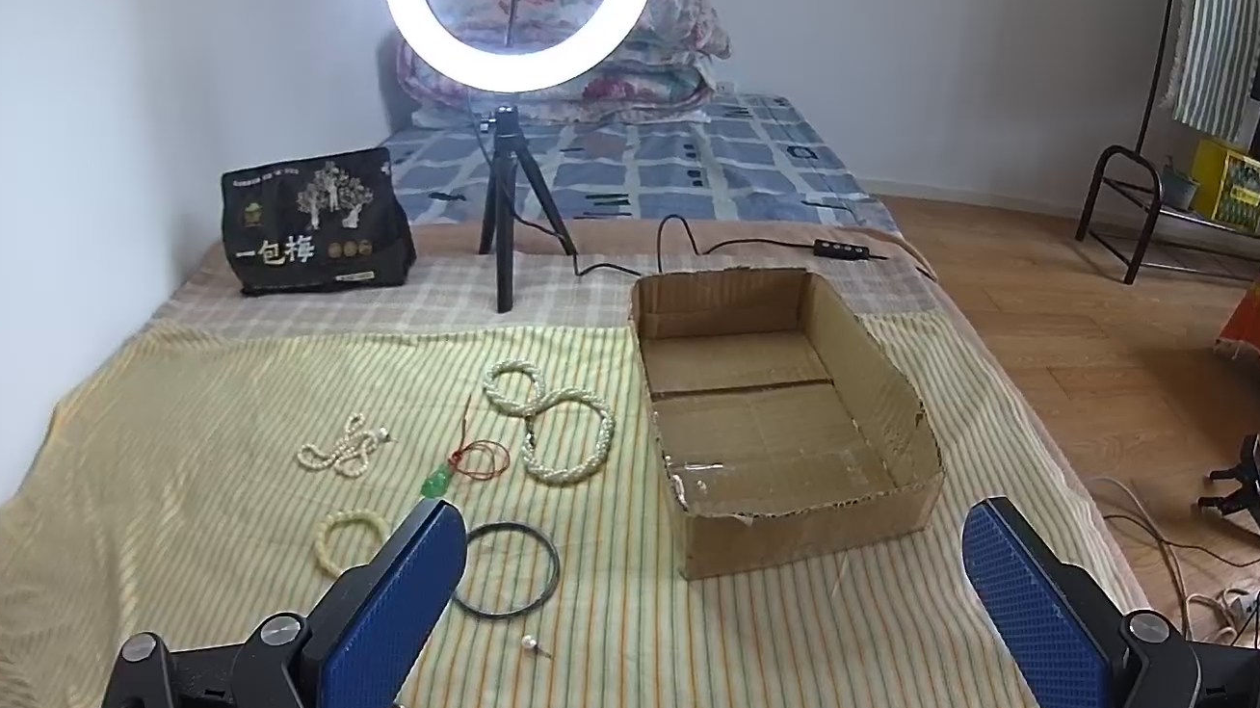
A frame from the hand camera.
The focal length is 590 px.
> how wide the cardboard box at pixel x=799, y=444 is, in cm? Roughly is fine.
The cardboard box at pixel x=799, y=444: about 19cm.
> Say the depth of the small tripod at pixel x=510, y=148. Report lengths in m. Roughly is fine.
Roughly 0.55m from the viewpoint.
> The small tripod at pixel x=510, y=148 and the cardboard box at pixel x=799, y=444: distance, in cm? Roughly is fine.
The distance is about 40cm.
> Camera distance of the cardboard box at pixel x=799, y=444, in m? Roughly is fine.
Its depth is about 0.43m.
